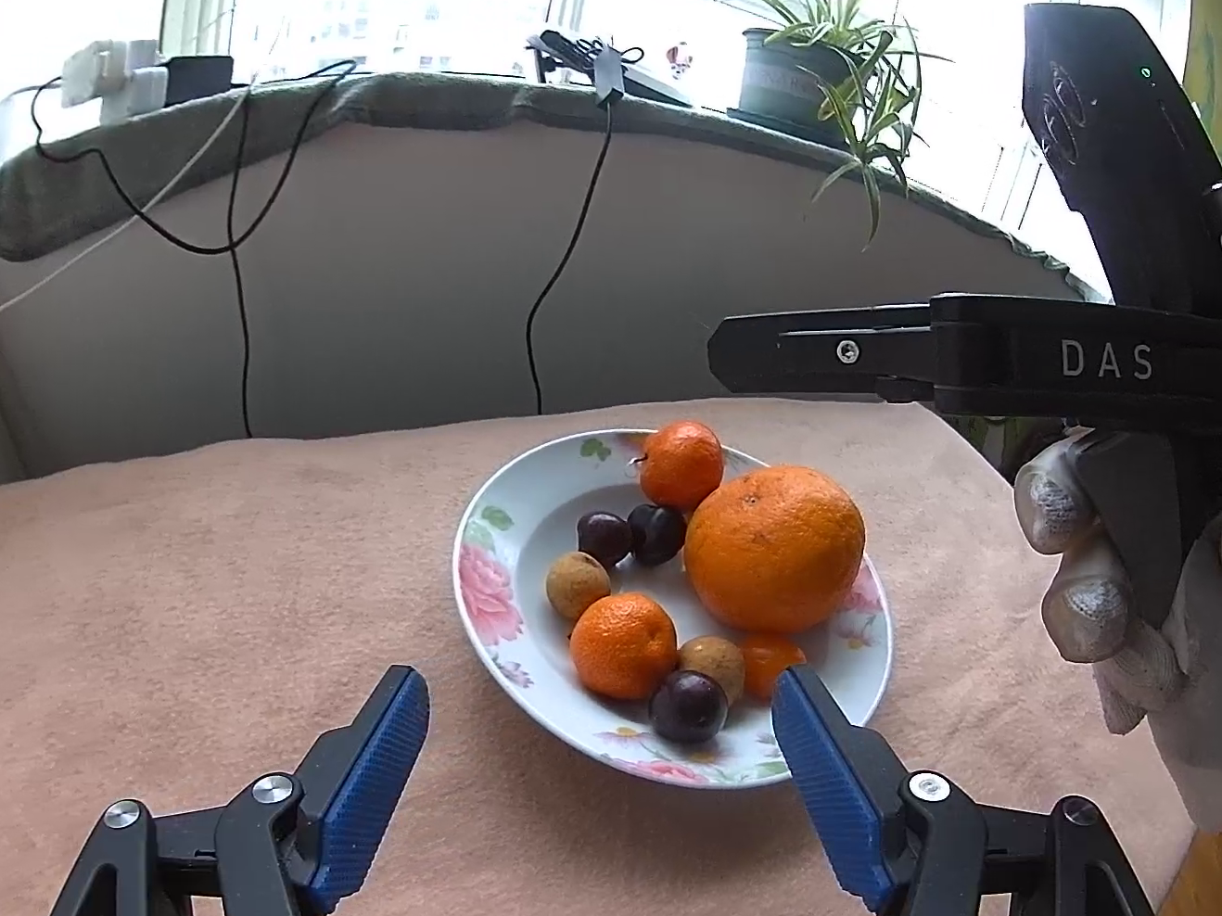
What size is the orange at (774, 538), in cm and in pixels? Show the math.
Real span ≈ 6.5 cm
Opposite edges: (774, 467), (774, 633)
Apparent span = 633 - 467 = 166 px
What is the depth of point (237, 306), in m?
0.331
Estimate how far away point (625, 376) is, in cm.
50.0
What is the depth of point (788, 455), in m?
0.353
